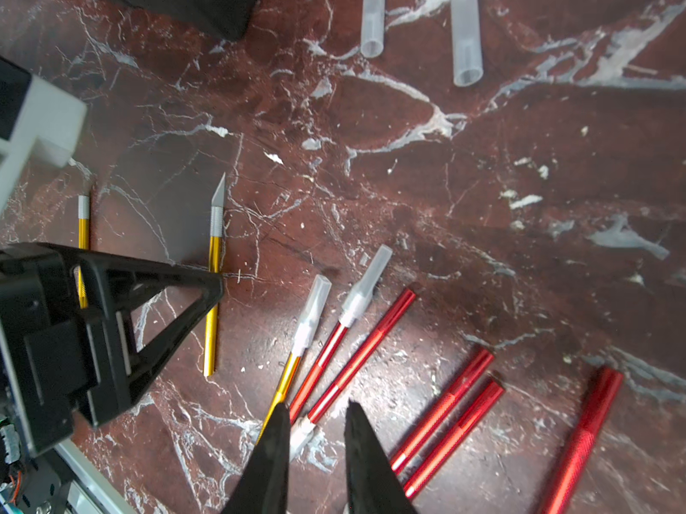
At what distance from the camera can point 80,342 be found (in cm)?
10.7

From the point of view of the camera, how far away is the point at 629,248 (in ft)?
0.45

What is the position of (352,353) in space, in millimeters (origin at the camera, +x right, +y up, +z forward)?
(5, -53, 174)

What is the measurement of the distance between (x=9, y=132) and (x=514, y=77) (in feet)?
0.73

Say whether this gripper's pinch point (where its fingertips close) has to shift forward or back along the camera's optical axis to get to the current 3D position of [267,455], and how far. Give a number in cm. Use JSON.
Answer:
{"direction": "back", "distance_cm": 2.5}

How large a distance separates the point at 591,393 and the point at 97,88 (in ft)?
1.33

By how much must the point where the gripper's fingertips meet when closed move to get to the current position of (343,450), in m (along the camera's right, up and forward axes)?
(0.008, -0.059, 0.081)

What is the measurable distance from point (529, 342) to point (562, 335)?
0.044 feet

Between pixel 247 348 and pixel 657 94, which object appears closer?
pixel 657 94

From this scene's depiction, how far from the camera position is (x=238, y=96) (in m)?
0.20

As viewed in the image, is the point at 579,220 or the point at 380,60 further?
the point at 380,60

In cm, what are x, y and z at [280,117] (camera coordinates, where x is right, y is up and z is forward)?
(-4.2, 8.6, 18.6)

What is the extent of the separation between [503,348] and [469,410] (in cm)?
3.3

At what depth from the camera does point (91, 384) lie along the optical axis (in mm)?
111

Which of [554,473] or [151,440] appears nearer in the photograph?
[554,473]

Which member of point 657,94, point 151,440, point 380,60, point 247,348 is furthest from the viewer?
point 151,440

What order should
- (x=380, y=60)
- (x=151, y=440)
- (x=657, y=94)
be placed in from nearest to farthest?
(x=657, y=94) → (x=380, y=60) → (x=151, y=440)

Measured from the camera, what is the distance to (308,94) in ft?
0.59

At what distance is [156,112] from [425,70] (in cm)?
20.6

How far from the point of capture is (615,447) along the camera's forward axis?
0.14m

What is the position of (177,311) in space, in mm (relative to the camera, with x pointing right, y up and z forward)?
(-130, -39, 215)

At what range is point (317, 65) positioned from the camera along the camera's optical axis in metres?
0.18

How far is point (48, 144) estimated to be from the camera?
0.11m

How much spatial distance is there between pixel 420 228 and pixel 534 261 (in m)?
0.05

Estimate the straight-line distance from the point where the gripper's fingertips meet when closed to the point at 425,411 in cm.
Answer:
8.9

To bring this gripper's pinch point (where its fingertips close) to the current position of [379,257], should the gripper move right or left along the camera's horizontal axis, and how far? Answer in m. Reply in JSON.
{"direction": "right", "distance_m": 0.028}

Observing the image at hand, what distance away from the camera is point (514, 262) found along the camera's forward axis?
0.15 m
